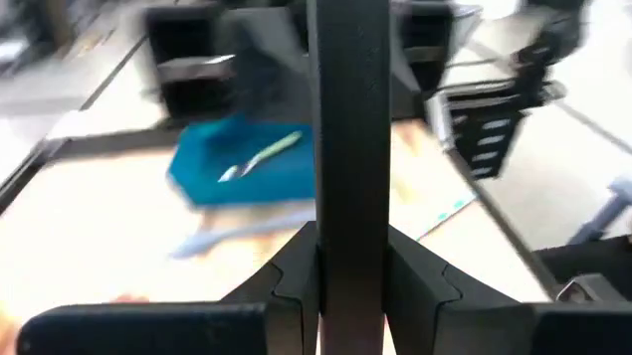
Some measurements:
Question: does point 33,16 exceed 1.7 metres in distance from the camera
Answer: yep

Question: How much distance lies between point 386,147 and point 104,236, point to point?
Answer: 0.509 metres

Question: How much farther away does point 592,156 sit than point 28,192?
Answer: 1.397 metres

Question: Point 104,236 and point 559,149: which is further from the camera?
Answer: point 559,149

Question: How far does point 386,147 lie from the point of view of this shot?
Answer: 0.073 metres

